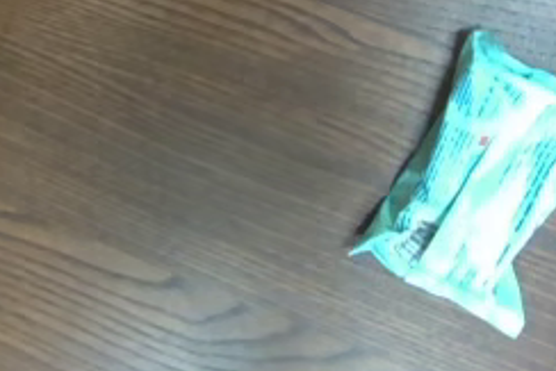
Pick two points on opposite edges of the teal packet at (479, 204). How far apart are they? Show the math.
Real size ≈ 11.7 cm
Edge pixels: (435, 293), (545, 74)
Apparent size = √((545 - 435)² + (293 - 74)²) = 245 px
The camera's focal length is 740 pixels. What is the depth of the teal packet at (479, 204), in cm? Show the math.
Distance from the camera = focal length · real size / apparent size = 740 · 11.7 / 245 = 35.3 cm
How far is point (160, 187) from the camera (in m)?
0.400
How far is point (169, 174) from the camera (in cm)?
39.8
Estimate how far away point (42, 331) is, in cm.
42.7
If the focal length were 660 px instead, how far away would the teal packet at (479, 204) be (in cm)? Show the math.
Distance from the camera = focal length · real size / apparent size = 660 · 11.7 / 245 = 31.5 cm
